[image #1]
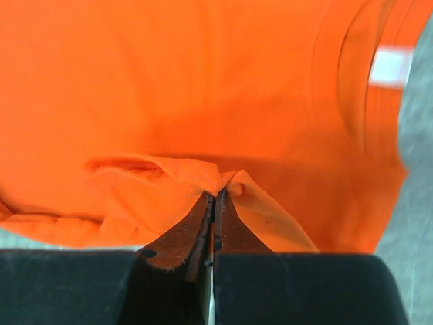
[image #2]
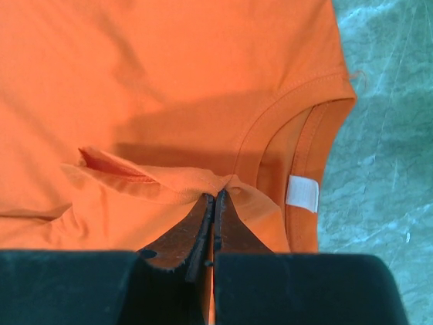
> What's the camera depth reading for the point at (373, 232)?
0.273 metres
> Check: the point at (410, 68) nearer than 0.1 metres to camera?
no
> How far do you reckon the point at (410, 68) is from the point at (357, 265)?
0.283 metres
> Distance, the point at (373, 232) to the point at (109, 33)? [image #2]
0.287 metres
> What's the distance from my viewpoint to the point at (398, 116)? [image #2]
0.259 metres
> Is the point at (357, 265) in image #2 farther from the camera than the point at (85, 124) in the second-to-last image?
no
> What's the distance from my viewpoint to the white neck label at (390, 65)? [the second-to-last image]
0.233 metres
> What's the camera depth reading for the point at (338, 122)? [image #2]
0.254 metres
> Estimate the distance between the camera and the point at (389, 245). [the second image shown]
0.275 metres
